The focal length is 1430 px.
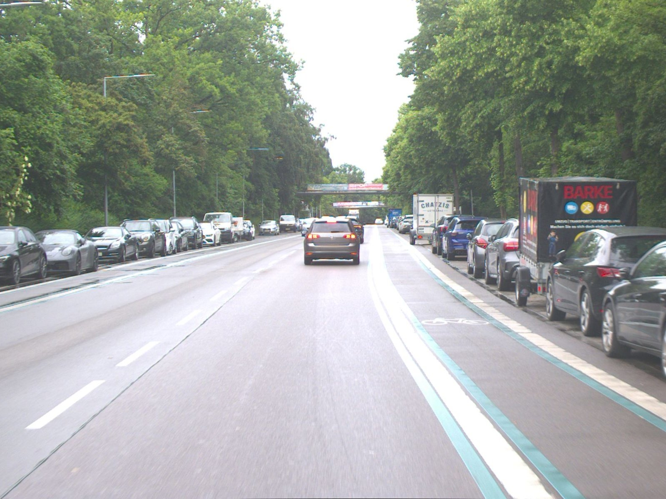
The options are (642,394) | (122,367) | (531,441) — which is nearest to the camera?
(531,441)

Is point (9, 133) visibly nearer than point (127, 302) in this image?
No

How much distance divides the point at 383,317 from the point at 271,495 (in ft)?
45.9

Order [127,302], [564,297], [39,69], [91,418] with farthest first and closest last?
[39,69]
[127,302]
[564,297]
[91,418]

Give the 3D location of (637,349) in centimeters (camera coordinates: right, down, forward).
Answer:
(338, 110, 1580)

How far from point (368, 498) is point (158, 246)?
160ft

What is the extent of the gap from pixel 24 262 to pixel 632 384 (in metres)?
24.2

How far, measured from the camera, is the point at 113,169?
6716cm

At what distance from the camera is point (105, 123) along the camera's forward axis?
6358 centimetres

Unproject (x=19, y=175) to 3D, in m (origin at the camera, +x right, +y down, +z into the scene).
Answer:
(-10.13, -2.37, 46.26)

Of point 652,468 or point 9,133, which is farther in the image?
point 9,133

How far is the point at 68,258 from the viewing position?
39.8m

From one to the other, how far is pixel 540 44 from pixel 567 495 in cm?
3882

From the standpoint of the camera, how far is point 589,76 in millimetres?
47270

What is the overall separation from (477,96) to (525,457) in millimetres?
48848

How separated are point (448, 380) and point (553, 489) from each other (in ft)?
17.8

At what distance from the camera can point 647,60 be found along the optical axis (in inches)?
1707

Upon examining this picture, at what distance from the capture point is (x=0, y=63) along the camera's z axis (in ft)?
149

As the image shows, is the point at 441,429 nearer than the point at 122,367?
Yes

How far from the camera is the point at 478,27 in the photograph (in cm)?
4740

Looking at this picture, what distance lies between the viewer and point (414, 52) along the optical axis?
5599cm

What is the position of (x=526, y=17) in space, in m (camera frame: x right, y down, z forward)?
(6.23, -7.43, 45.89)

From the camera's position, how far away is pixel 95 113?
178 ft
